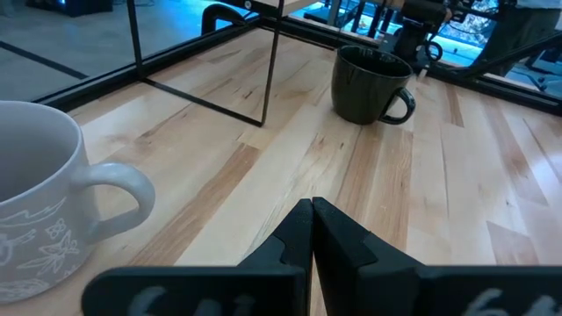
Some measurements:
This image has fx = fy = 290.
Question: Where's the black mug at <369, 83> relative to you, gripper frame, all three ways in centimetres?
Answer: 10.2 cm right, then 2.3 cm up, then 29.3 cm forward.

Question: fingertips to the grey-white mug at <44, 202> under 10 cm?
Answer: No.

